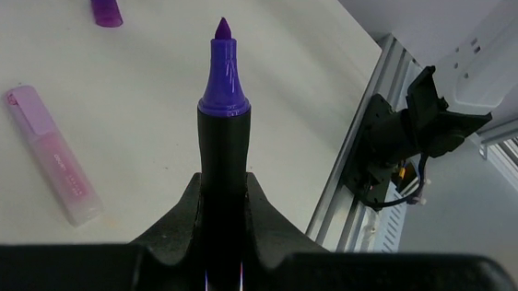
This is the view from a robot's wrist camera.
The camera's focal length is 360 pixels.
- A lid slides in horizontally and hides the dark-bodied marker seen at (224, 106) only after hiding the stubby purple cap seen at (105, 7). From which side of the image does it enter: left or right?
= left
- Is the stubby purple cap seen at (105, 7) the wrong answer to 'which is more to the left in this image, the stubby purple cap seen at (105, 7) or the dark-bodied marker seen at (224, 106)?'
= no
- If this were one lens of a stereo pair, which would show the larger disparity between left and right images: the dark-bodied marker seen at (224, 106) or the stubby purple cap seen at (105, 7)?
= the dark-bodied marker
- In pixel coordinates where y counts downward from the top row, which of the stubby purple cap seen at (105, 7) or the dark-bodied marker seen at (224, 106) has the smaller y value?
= the stubby purple cap
